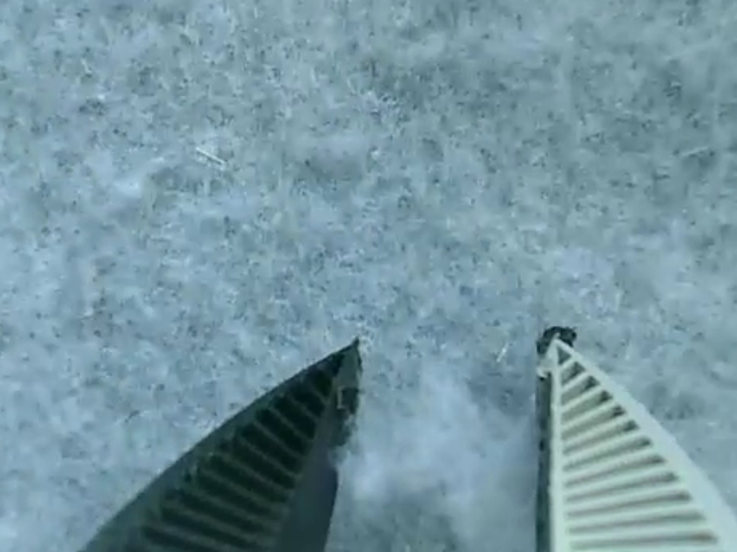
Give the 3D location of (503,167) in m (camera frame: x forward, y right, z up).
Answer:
(0.131, 0.025, 0.020)

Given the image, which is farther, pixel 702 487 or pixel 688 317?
pixel 688 317

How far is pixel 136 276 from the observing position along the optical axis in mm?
140

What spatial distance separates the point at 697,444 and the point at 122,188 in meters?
0.115

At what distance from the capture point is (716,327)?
0.410 feet

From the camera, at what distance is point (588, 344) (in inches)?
5.04

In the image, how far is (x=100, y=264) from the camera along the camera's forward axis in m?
0.141

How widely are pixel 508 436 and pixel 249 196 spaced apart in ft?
0.214

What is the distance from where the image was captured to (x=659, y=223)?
0.416ft

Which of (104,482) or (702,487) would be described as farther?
(104,482)

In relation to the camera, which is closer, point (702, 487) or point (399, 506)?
point (702, 487)

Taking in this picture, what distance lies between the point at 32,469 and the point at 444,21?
116mm

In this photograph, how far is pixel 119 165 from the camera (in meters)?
0.141

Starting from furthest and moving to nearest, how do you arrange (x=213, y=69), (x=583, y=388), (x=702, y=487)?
(x=213, y=69)
(x=583, y=388)
(x=702, y=487)

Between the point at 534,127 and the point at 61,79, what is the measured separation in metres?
0.092

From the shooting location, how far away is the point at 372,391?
0.133m

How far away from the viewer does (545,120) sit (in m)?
0.130

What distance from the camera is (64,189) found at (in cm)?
14.2

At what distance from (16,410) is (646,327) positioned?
4.71 inches

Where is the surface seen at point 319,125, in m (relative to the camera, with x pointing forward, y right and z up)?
(0.136, -0.009, 0.028)

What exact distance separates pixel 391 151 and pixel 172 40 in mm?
48

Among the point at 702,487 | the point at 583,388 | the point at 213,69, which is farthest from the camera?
the point at 213,69

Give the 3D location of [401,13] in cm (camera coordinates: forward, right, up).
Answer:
(13.4, 0.6, 4.9)
